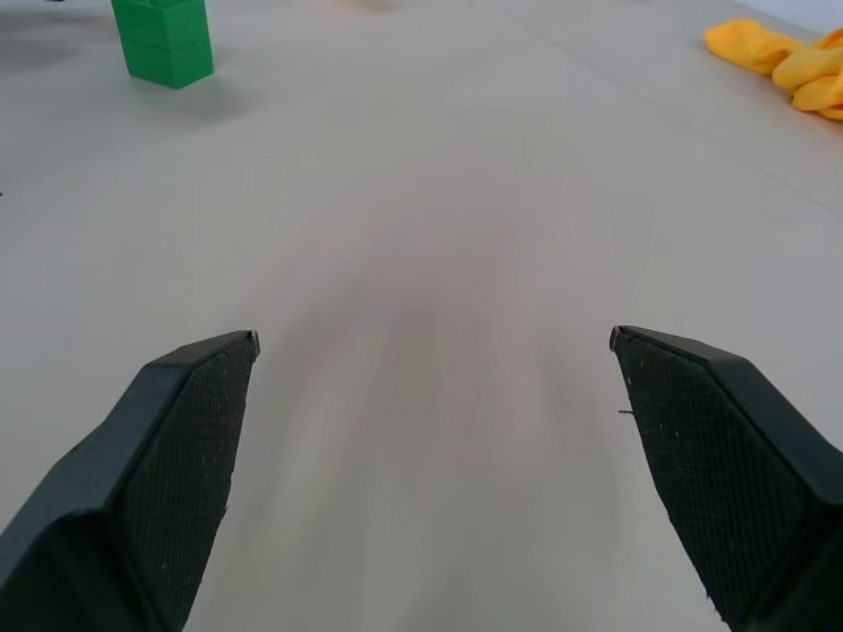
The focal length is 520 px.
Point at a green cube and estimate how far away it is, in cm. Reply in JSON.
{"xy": [165, 40], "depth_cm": 25.7}
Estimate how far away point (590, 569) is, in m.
0.112
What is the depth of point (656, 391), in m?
0.088
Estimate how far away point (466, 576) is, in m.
0.120
